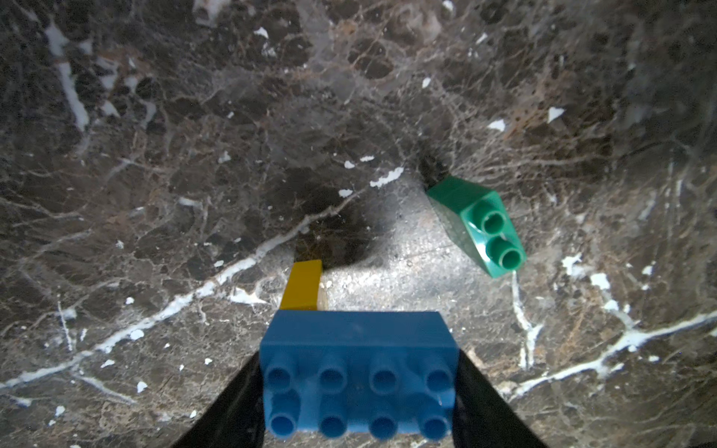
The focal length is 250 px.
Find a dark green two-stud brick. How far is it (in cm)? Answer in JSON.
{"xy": [469, 207], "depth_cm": 9.3}
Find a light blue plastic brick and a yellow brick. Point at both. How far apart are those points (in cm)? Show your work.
Light blue plastic brick: at (359, 372), depth ≈ 7.8 cm
Yellow brick: at (302, 297), depth ≈ 10.7 cm
Difference across the image ≈ 2.7 cm
Depth difference = 10.7 - 7.8 = 2.9 cm
Straight-line distance = √(difference across the image² + depth difference²) = √(2.7² + 2.9²) = 4.0 cm
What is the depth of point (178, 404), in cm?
15.9
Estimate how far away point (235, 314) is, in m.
0.144
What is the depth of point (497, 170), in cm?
12.9
